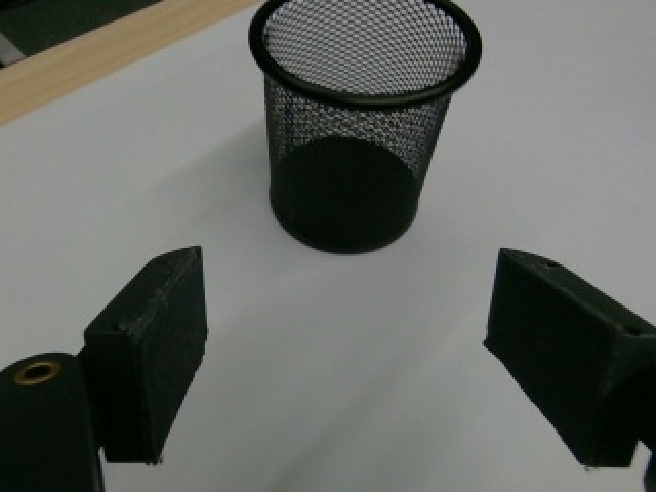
Along the camera's viewing axis, pixel [269, 66] is 16.1 centimeters out.
Pixel [361, 175] is at a depth of 18.9 centimeters.
The range from the camera to pixel [591, 318] is 7.3 centimeters.
